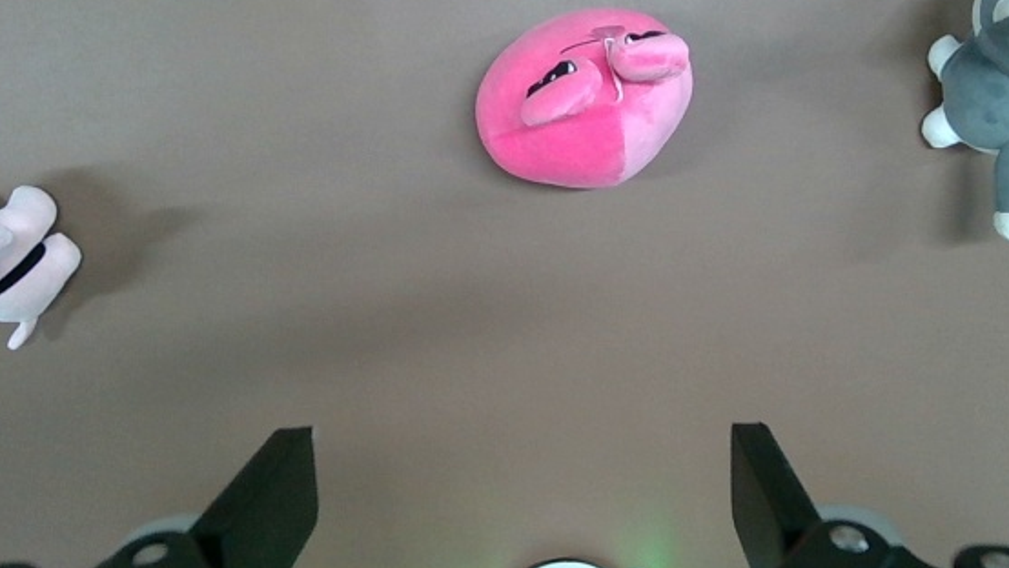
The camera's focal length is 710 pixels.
Which way must the pink round plush move to reach the toy, left or right? -> Left
In the image, is the pink round plush up or down from the toy? -> Up
The gripper's maximum opening is 0.4 metres. Is the pink round plush narrow enough to go between the fingers? Reply YES or NO. -> YES
